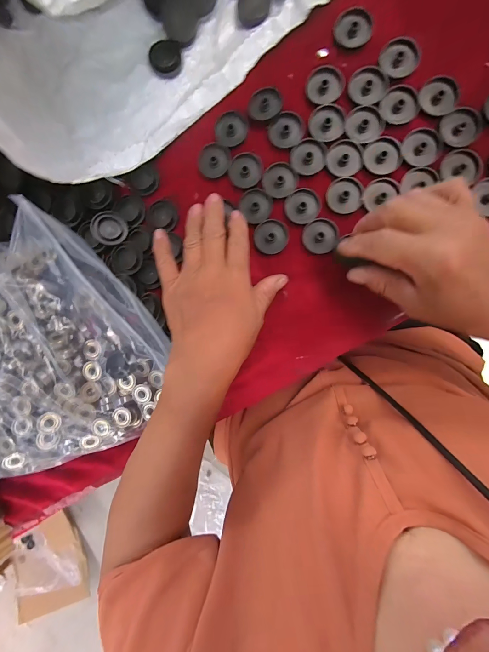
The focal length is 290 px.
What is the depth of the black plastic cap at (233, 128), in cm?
27.9
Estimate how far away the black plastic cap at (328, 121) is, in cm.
26.9
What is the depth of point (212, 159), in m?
0.283
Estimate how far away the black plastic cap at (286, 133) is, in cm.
27.3
